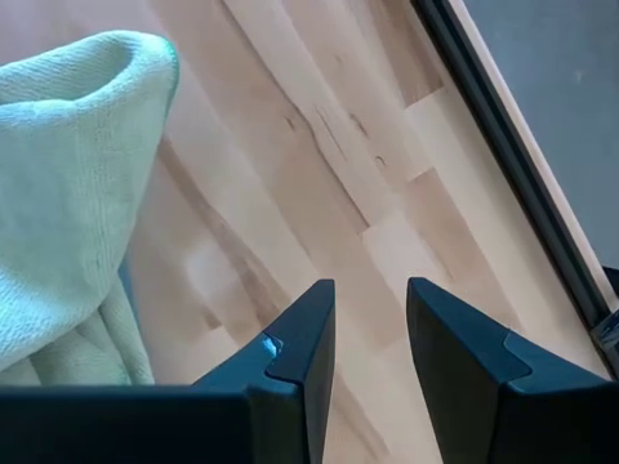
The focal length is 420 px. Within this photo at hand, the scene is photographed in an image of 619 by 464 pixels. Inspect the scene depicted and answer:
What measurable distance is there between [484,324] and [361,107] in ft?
0.981

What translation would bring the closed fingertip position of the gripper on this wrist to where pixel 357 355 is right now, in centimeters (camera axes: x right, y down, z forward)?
(2.3, 8.8, 25.3)

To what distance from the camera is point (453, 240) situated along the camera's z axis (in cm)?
36.3

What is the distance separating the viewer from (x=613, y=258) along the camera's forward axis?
1346 mm

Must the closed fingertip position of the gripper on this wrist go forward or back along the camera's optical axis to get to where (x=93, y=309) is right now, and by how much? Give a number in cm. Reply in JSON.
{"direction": "forward", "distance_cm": 10.9}

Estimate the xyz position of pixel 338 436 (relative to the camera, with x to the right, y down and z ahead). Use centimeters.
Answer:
(2.6, 17.7, 36.4)

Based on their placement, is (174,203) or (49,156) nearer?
(49,156)

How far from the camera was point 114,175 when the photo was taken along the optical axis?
20.4cm

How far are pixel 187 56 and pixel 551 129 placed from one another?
1.310 metres

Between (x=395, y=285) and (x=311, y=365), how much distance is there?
308 mm

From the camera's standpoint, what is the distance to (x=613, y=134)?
1.322 meters

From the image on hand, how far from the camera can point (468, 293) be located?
1.206 feet

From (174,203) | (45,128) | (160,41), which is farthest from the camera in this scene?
(174,203)

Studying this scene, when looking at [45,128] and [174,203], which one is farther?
[174,203]

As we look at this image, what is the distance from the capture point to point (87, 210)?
0.205 meters

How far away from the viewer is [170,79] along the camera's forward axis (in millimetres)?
216

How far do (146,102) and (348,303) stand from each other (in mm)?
224

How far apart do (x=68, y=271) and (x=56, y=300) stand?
15 mm

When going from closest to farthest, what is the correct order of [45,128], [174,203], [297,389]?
[297,389], [45,128], [174,203]

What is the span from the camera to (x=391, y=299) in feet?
1.184

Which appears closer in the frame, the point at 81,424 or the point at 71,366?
the point at 81,424

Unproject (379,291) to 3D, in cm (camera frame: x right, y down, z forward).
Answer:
(6.1, 5.1, 36.0)

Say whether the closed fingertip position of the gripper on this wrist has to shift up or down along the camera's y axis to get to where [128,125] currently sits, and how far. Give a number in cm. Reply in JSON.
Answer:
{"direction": "up", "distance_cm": 6.8}

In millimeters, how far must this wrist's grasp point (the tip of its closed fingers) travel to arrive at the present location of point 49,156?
168

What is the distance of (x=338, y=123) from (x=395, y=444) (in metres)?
0.285

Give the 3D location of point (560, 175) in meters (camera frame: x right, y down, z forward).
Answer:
(0.817, -0.183, 1.305)

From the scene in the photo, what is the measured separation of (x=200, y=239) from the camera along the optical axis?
1.124 ft
